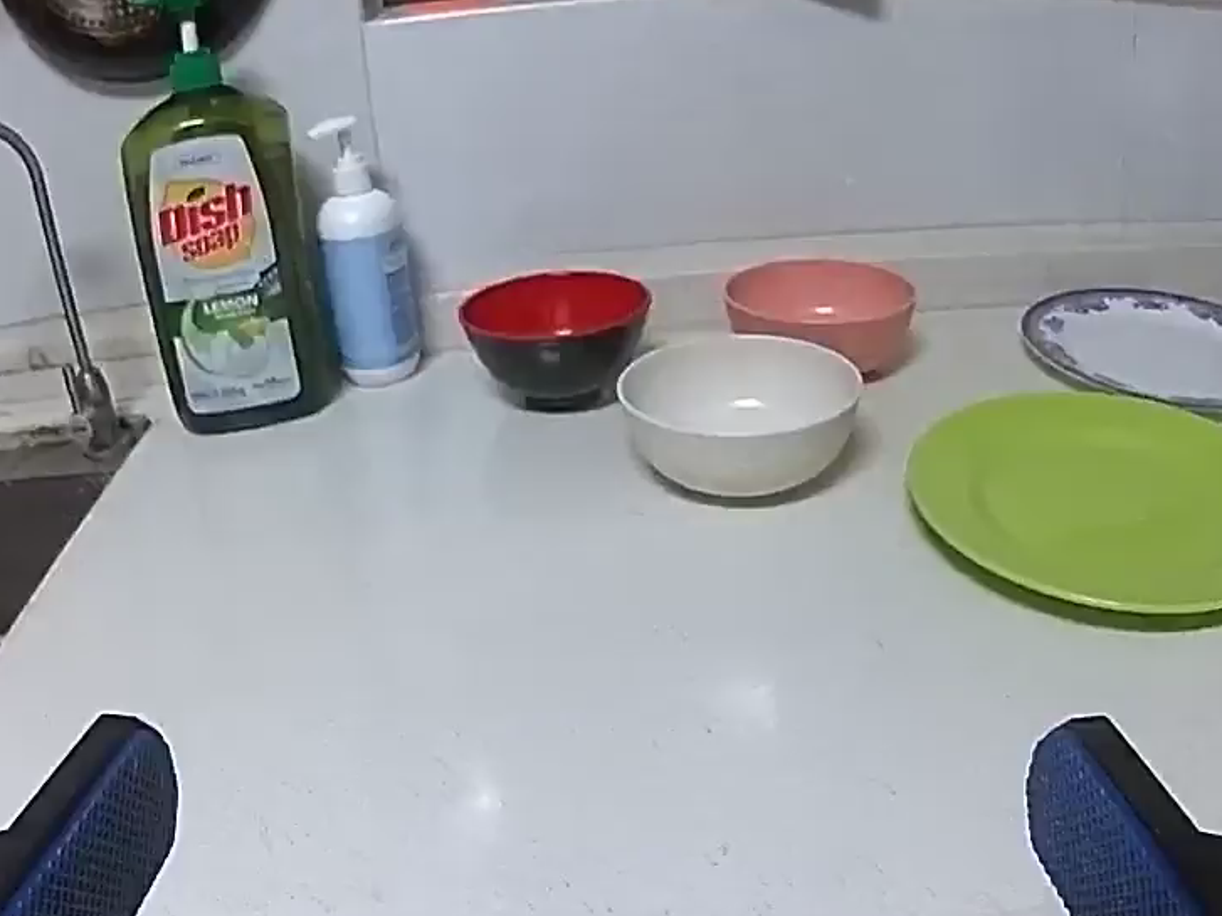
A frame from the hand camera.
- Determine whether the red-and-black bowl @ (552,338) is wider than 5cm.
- Yes.
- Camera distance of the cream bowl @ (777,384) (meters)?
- 0.570m.
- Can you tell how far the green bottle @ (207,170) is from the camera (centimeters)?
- 56.3cm.
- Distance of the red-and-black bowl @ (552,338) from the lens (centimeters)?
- 57.3cm.
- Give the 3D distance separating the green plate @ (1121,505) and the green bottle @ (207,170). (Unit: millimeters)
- 535mm.
